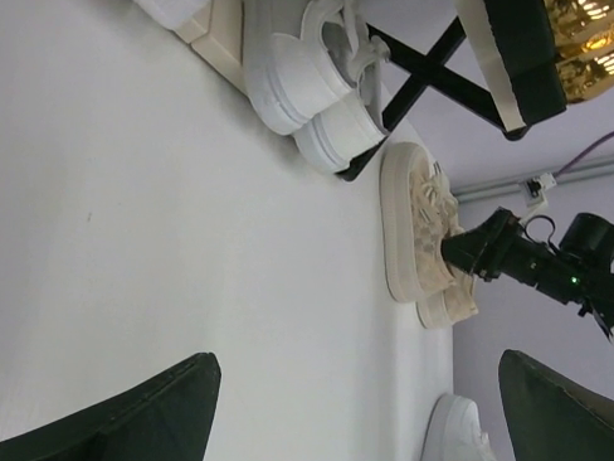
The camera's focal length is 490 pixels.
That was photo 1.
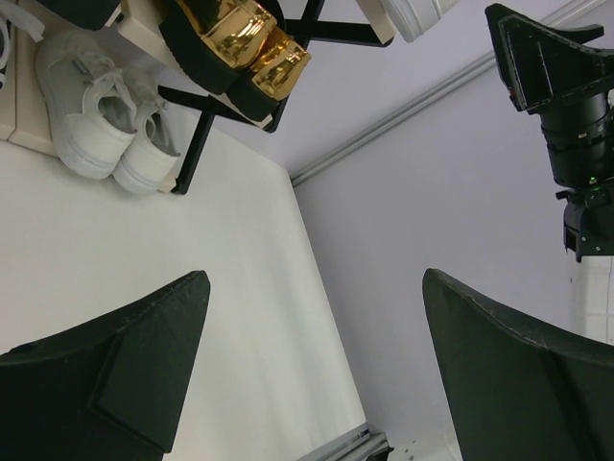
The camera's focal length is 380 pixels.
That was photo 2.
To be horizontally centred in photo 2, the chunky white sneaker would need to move right.
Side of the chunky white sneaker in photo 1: right.
